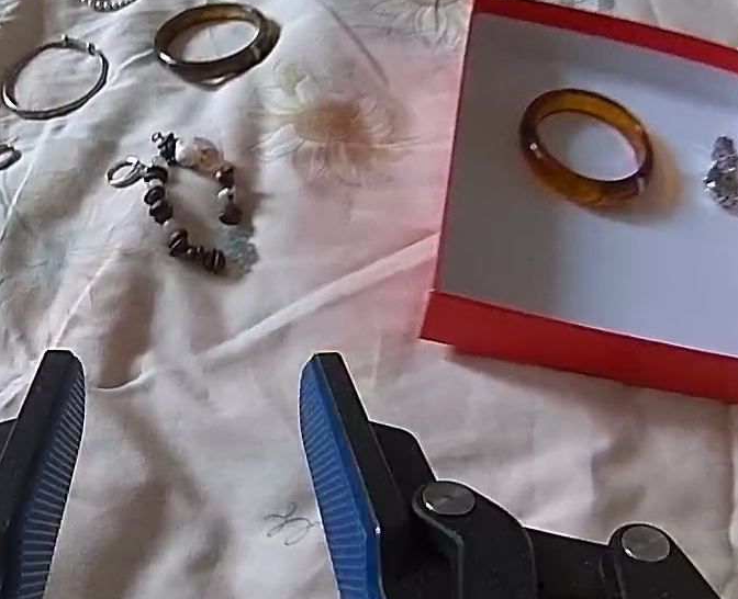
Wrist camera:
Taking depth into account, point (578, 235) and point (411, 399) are 0.118 metres apart.
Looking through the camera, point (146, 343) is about 0.285 metres away.
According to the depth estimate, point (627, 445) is 0.264 metres from the camera.
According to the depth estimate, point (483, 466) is 0.260 metres from the camera.
